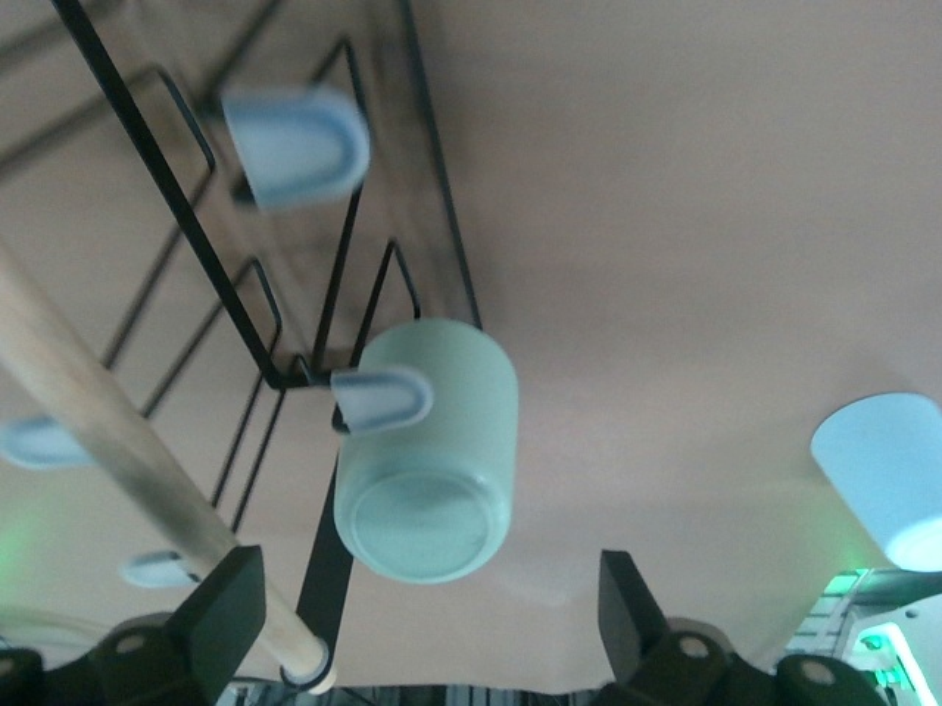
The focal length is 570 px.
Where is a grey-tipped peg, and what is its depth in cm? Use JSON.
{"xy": [380, 399], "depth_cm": 15.5}
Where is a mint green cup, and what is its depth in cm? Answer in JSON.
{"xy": [430, 461], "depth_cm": 19.5}
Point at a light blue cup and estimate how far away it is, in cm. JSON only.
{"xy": [886, 477], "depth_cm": 32.1}
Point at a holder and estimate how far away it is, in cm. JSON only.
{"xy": [448, 215], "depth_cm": 27.7}
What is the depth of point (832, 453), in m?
0.357
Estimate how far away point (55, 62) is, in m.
0.236
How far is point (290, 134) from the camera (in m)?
0.108
